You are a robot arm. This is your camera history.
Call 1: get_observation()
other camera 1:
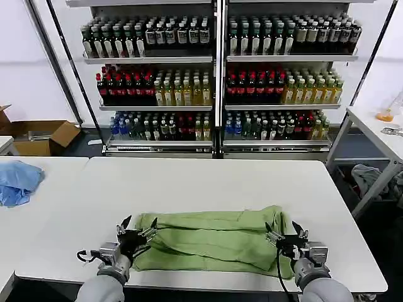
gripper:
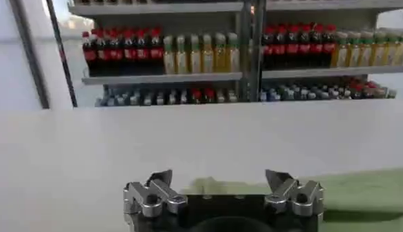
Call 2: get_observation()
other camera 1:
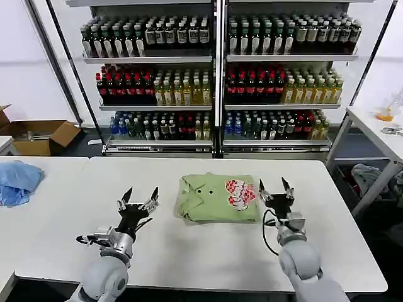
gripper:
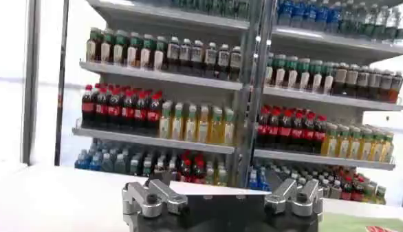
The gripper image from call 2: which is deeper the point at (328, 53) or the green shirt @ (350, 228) The farther one is the point at (328, 53).
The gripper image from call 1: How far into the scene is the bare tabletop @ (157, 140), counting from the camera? Looks like 0.43 m.
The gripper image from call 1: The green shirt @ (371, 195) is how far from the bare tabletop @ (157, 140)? Best guess: 0.33 m.
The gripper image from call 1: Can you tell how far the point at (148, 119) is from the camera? Somewhere near 0.52 m.
